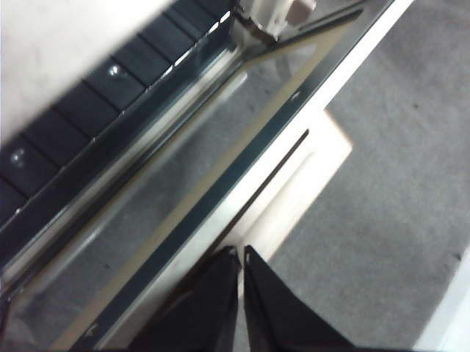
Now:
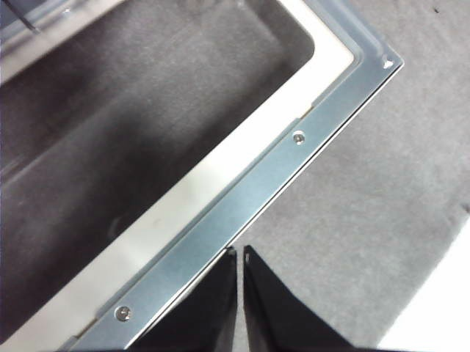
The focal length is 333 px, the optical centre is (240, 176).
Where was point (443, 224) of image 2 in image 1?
[441, 272]
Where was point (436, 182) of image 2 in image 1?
[431, 240]
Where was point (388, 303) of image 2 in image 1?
[405, 336]
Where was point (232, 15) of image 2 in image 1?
hidden
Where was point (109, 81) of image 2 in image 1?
hidden
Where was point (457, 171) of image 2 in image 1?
[446, 229]
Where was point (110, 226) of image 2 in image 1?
hidden
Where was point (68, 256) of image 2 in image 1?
hidden
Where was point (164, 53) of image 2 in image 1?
hidden
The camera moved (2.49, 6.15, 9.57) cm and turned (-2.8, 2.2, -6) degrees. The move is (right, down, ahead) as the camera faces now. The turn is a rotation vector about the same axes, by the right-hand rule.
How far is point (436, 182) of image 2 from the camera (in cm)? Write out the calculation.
Match in image 1: (431, 240)
Lens distortion: small
With the camera's turn undone = (431, 240) rotated by (2.8, -2.2, 6) degrees = (406, 240)
Shift in y = 240 - 182 = 58 px
Pixels from centre = 240 - 176 = 64 px
Depth = (focal length * move down - pixels from centre * move ahead) / shift = (333 * 6.15 - 64 * 9.57) / 58 = (2047.95 - 612.48) / 58 = 1435.47 / 58 = 24.7 cm
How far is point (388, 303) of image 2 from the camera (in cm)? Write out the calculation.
Match in image 1: (405, 336)
Lens distortion: small
With the camera's turn undone = (405, 336) rotated by (2.8, -2.2, 6) degrees = (370, 329)
Shift in y = 329 - 303 = 26 px
Pixels from centre = 329 - 176 = 153 px
Depth = (focal length * move down - pixels from centre * move ahead) / shift = (333 * 6.15 - 153 * 9.57) / 26 = (2047.95 - 1464.21) / 26 = 583.74 / 26 = 22.5 cm
